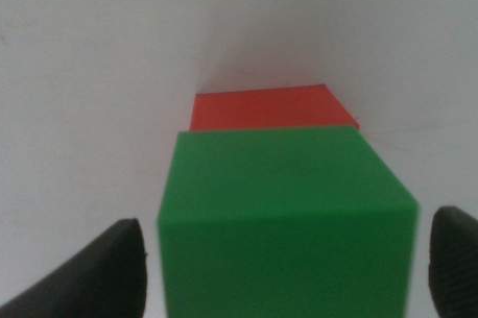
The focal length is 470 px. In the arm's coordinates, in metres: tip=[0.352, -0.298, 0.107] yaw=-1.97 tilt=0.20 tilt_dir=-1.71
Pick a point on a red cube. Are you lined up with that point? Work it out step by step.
Red cube: pixel (269, 107)
Going straight down, the gripper lands at: (256, 162)
Gap right in the image ≈ 0.003 m
Gap up in the image ≈ 0.026 m
Image right, in the arm's axes = (cos(yaw), sin(yaw)) = (cos(-1.97), sin(-1.97)) = (-0.389, -0.921)
Image up, in the arm's axes = (-sin(yaw), cos(yaw)) = (0.921, -0.389)
Move = gap right × image right + gap up × image up = 0.003 × (-0.389, -0.921) + 0.026 × (0.921, -0.389) = (0.023, -0.013) m
Goal = tip + move = (0.352, -0.298) + (0.023, -0.013) = (0.375, -0.311) m
Distance to move = √(0.023² + (-0.013)²) = 0.026 m
Lined up (within 0.02 m)? 0.026 ≥ 0.02, so no
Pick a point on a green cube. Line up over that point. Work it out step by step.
Green cube: pixel (286, 219)
Going straight down, the gripper lands at: (256, 162)
Gap right in the image ≈ -0.007 m, after correcting for the viewing angle (in raw pixels, the point is right of the landing spot)
Gap up in the image ≈ 0.026 m, after correcting for the viewing angle (in raw pixels, the point is below the landing spot)
Image right, in the arm's axes = (cos(yaw), sin(yaw)) = (cos(-1.97), sin(-1.97)) = (-0.389, -0.921)
Image up, in the arm's axes = (-sin(yaw), cos(yaw)) = (0.921, -0.389)
Move = gap right × image right + gap up × image up = -0.007 × (-0.389, -0.921) + 0.026 × (0.921, -0.389) = (0.027, -0.004) m
Goal = tip + move = (0.352, -0.298) + (0.027, -0.004) = (0.379, -0.302) m
Distance to move = √(0.027² + (-0.004)²) = 0.027 m
Lined up before moving (within 0.02 m)? 0.027 ≥ 0.02, so no
